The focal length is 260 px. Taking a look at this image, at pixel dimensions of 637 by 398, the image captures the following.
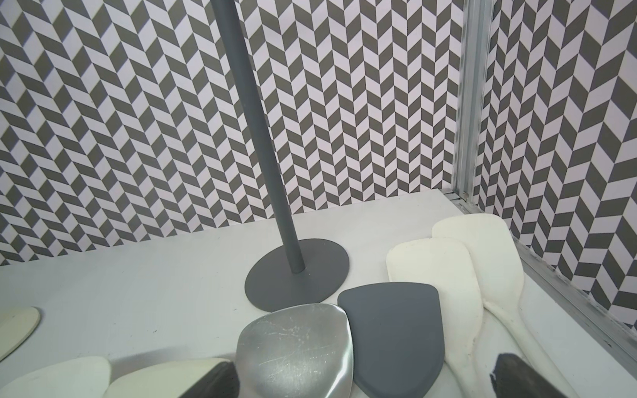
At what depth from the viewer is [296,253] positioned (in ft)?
1.072

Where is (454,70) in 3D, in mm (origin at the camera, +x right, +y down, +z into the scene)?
(231, -200, 429)

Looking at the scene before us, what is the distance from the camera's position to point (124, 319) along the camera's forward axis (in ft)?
1.074

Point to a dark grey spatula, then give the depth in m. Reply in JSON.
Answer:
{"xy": [396, 341], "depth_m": 0.185}

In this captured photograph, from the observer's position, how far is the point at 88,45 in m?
0.414

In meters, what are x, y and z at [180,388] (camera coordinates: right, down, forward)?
(-0.094, 0.122, 0.180)

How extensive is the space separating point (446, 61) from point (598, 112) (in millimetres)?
231

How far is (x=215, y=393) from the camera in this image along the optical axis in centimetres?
8.8

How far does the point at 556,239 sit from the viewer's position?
0.309 meters

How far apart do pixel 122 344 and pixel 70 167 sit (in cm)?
32.4

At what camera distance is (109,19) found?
405 millimetres

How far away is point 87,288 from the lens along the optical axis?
1.303ft

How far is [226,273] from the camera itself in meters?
0.371

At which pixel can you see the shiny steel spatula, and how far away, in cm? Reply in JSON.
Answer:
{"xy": [296, 375], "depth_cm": 17.9}

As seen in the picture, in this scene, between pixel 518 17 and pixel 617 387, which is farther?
pixel 518 17

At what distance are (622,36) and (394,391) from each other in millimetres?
357

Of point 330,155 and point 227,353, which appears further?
point 330,155

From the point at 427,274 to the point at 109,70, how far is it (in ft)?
1.667

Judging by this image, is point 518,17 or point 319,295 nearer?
point 319,295
